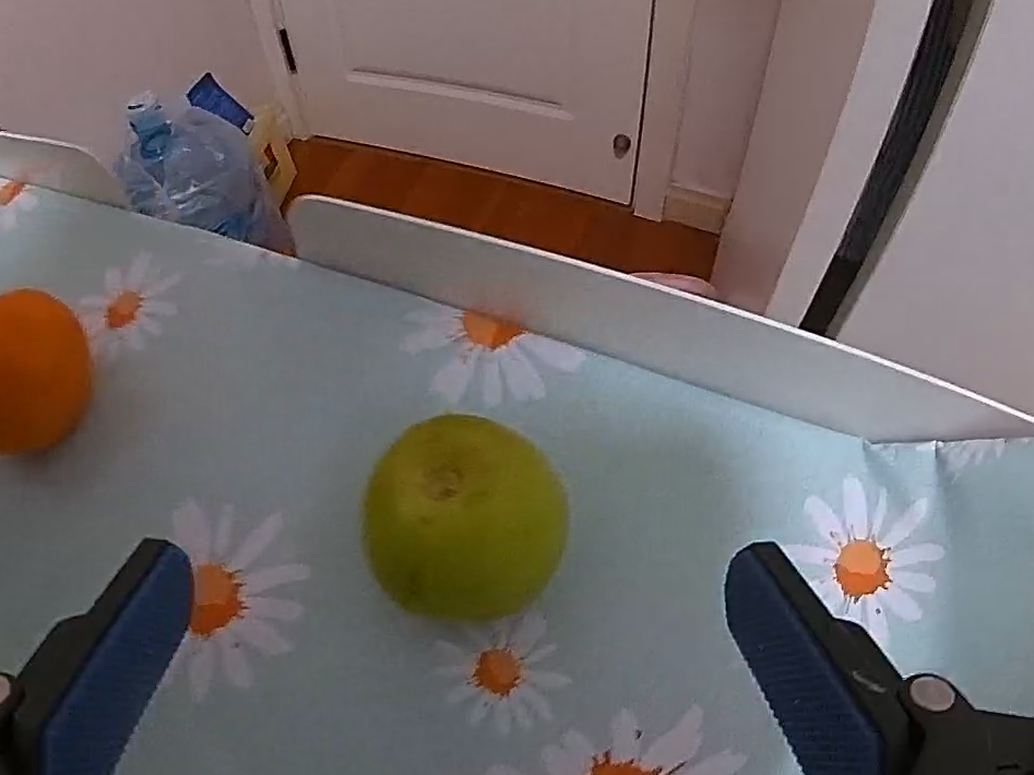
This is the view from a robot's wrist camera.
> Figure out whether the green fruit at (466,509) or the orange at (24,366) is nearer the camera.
The green fruit
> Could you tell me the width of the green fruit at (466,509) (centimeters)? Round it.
5cm
